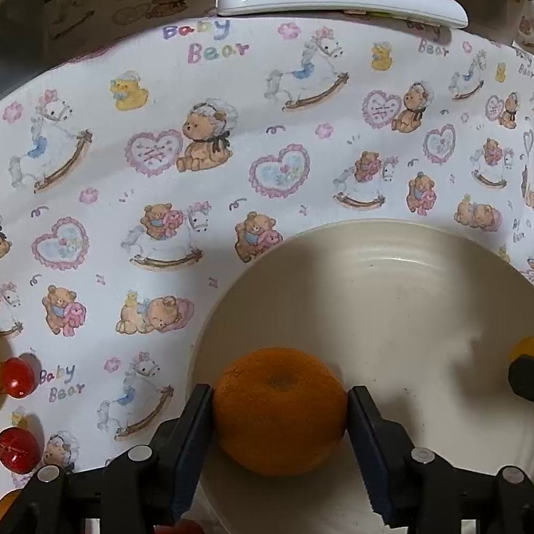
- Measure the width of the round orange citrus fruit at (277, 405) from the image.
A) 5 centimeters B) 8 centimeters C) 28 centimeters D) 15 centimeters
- A
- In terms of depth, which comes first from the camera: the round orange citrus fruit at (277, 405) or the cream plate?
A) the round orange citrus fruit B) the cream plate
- A
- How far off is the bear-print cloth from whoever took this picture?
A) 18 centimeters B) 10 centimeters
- A
